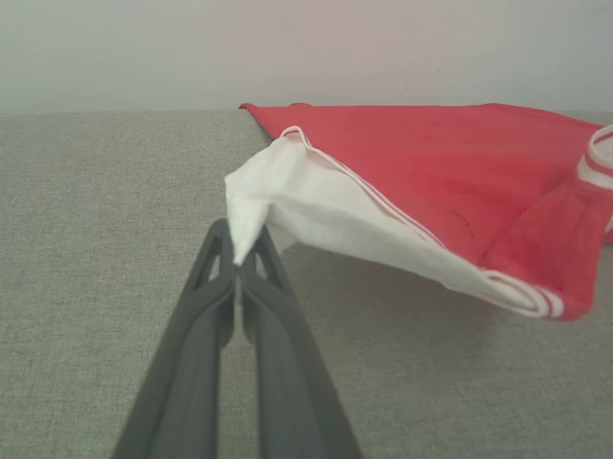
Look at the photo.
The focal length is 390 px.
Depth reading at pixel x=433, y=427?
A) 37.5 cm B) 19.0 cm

B

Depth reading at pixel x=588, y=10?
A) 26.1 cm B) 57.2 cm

B

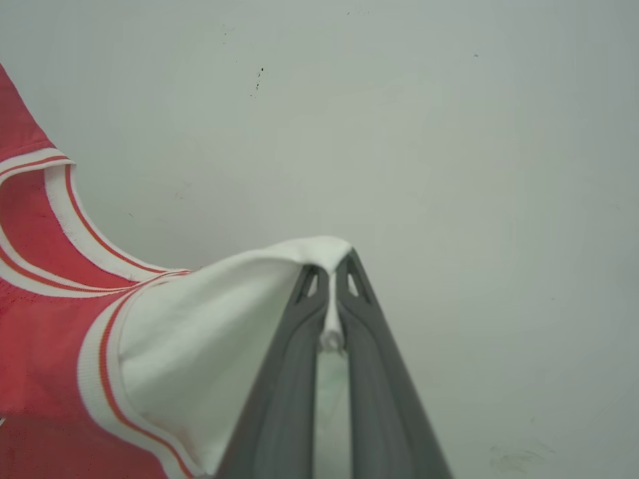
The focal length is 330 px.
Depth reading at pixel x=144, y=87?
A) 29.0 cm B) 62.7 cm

B

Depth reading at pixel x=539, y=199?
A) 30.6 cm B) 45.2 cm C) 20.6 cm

B

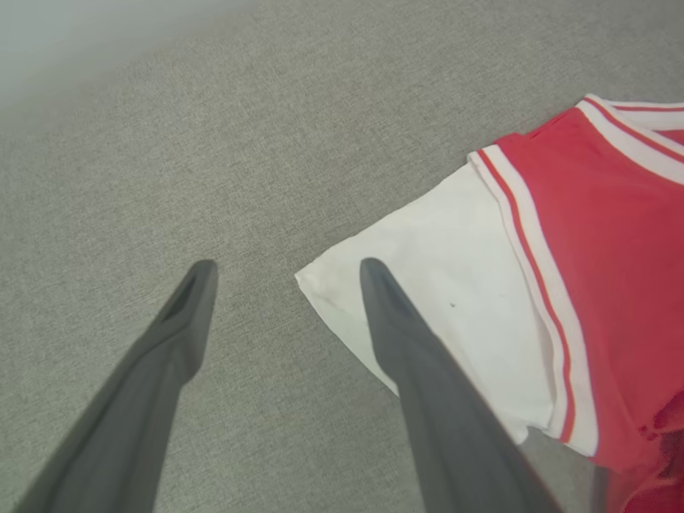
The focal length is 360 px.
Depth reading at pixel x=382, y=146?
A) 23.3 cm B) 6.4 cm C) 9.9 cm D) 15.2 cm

A

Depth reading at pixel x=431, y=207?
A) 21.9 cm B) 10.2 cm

A

